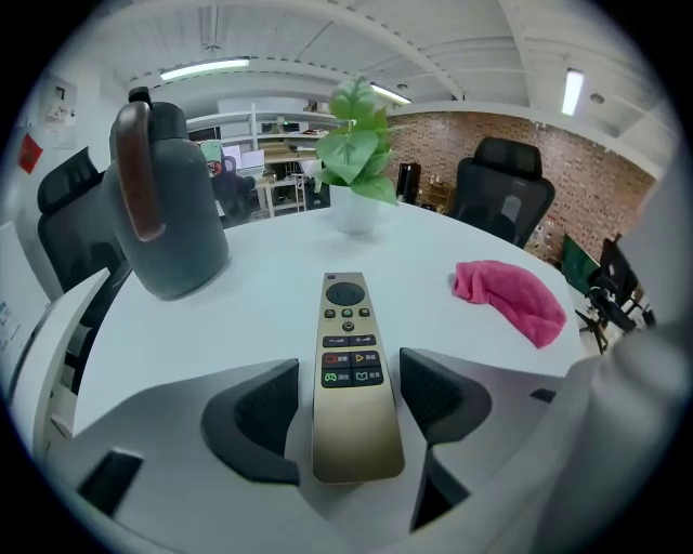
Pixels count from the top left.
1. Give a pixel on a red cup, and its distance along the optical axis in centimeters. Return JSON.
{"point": null, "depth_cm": null}
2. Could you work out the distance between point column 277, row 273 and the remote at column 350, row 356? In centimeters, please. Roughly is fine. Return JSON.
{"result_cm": 15}
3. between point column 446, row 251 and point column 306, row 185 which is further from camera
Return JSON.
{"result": "point column 306, row 185"}
